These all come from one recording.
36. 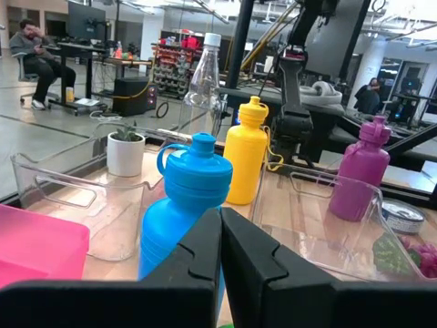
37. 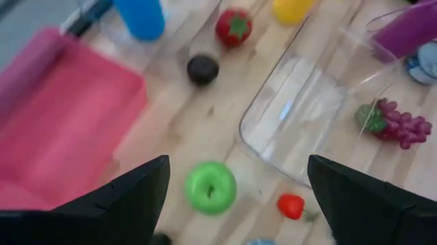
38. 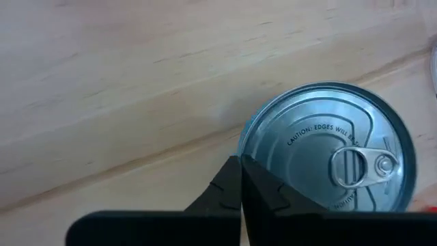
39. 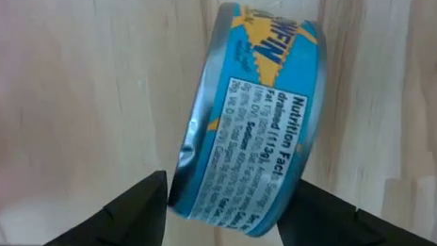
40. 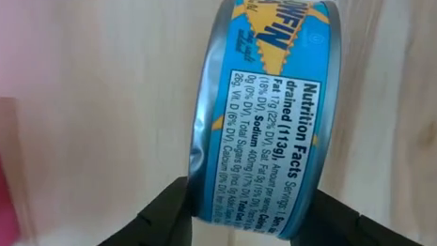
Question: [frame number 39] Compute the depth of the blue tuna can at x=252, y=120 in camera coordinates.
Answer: 0.08 metres

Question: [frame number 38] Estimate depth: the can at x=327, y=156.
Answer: 0.10 metres

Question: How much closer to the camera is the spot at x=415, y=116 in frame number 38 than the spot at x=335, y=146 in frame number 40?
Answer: 0.04 metres

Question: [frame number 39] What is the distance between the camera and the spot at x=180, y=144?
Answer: 0.17 metres

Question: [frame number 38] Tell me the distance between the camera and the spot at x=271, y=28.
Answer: 0.13 metres

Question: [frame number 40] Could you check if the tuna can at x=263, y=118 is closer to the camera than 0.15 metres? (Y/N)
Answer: Y

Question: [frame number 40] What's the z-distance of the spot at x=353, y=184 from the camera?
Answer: 0.20 metres

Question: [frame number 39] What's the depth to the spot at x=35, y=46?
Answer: 0.15 metres

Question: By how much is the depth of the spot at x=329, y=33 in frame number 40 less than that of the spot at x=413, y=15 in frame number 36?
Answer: 4.59 metres

